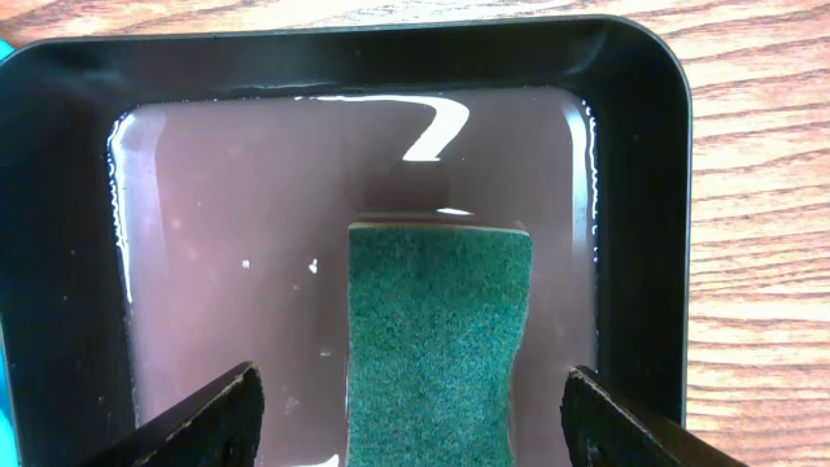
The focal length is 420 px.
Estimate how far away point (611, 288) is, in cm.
14.8
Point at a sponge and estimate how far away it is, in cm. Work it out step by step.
Location: (438, 276)
Edges: (351, 345), (518, 346)
Span in the image = sqrt((518 - 351)^2 + (346 - 345)^2) = 167 px
Actual span: about 5.0 cm
Distance = focal length * actual span / span in the image = 420 * 5.0 / 167 = 12.6 cm
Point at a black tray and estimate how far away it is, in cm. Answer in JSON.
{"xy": [73, 79], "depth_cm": 11.9}
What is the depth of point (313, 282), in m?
0.152
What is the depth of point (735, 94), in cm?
15.1
